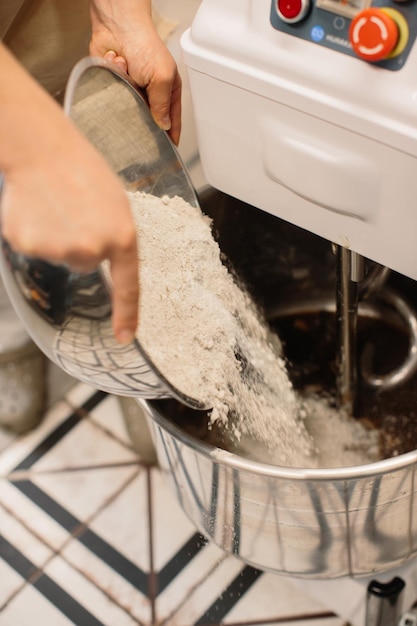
**Question:** How much jaw opening does the orange button seen at <373, 34> require? (in centimetres)
**Answer:** 4.0

